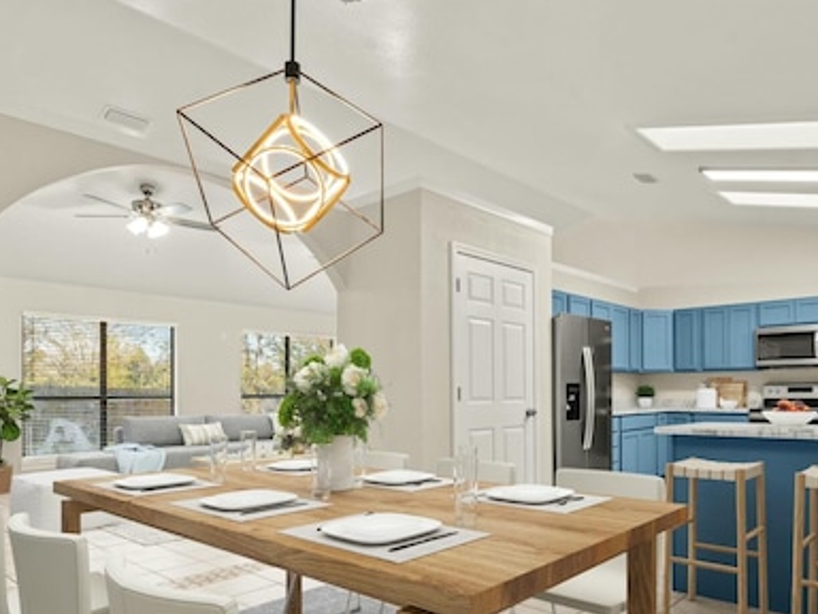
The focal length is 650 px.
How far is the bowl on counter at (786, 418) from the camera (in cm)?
458.2
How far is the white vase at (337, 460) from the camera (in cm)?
209.6
